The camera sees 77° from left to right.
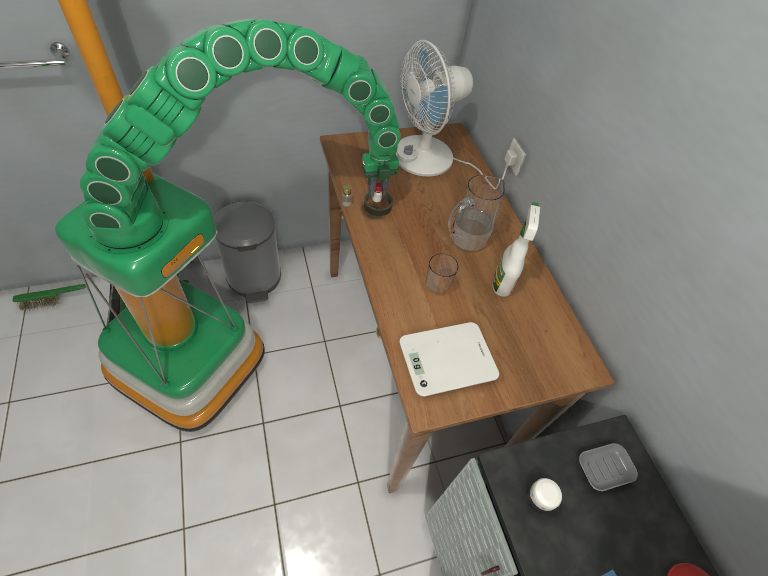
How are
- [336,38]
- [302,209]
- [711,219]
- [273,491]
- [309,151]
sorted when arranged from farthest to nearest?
[302,209] > [309,151] > [273,491] > [336,38] > [711,219]

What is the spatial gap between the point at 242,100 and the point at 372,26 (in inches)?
20.08

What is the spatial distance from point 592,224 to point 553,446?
0.56 m

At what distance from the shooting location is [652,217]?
103.1 centimetres

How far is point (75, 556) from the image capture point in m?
1.54

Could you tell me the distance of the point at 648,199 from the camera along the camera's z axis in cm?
103.3

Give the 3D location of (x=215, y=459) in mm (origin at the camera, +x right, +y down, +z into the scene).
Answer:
(-615, 626, 1751)

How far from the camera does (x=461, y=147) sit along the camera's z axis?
1.73 m

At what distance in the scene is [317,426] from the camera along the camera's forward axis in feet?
6.09

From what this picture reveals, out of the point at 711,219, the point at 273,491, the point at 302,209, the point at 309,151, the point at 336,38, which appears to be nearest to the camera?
the point at 711,219

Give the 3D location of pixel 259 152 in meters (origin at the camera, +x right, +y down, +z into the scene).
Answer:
(-0.484, -0.527, 1.866)

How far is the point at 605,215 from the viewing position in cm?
116.8

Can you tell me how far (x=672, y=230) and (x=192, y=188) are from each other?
167.0cm

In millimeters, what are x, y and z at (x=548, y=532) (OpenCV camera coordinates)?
(350, 521, 1022)

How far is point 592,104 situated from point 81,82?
58.55 inches

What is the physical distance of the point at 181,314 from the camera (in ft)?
5.15

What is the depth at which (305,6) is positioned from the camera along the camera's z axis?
1484mm

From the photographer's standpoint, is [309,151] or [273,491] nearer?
[273,491]

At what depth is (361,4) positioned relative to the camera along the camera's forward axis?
1524 mm

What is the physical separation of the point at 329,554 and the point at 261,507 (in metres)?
0.28

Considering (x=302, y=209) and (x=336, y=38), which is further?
(x=302, y=209)

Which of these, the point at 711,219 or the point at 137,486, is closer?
the point at 711,219

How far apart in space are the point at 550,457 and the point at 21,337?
80.93 inches
